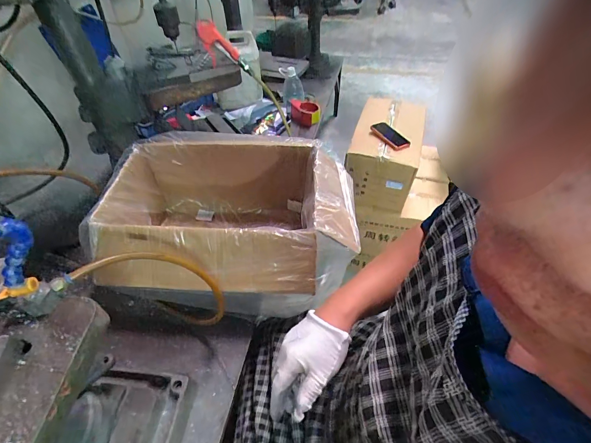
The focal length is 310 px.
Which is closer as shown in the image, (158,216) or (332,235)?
(332,235)

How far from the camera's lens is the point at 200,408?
1.886ft

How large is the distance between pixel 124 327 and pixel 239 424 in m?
0.333

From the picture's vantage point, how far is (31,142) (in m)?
1.104

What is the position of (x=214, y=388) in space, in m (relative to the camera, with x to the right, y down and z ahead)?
(-0.155, 0.320, 0.598)

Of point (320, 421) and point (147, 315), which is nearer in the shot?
point (320, 421)

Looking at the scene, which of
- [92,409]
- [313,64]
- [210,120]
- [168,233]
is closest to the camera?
[92,409]

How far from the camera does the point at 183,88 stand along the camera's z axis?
0.764 m

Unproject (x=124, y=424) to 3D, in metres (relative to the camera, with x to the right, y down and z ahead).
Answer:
(-0.272, 0.323, 0.499)

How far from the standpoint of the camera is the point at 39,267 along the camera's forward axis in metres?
0.782

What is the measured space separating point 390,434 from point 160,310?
1.869 ft

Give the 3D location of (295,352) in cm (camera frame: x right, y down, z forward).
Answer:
(0.0, 16.0, 38.3)

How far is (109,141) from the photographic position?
0.880 m

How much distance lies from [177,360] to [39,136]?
0.993 m

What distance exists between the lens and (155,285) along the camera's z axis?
603mm

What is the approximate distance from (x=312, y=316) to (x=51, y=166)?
1.299 meters

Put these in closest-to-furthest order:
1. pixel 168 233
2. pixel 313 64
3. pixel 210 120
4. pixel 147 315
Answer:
pixel 168 233, pixel 147 315, pixel 210 120, pixel 313 64

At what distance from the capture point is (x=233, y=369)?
61.8 centimetres

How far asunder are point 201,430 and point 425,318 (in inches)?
19.08

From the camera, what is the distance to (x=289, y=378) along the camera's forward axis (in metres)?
0.385

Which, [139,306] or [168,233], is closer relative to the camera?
[168,233]

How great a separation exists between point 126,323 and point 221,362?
10.12 inches

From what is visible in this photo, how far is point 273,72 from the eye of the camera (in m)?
1.496
